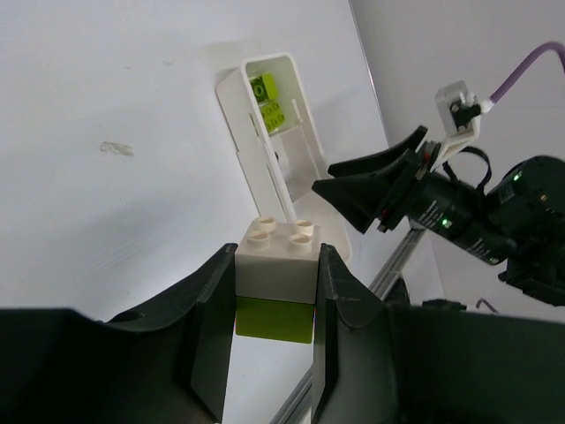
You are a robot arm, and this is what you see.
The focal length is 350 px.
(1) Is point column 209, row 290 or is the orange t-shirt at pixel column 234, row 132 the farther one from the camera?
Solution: This image doesn't seem to have an orange t-shirt in it.
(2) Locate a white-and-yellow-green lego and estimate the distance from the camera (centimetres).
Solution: column 275, row 281, 13.0 cm
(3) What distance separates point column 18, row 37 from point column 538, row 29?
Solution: About 72.1 cm
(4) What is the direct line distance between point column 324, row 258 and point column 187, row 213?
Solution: About 28.1 cm
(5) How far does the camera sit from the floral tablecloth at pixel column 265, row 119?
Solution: This photo doesn't show any floral tablecloth.
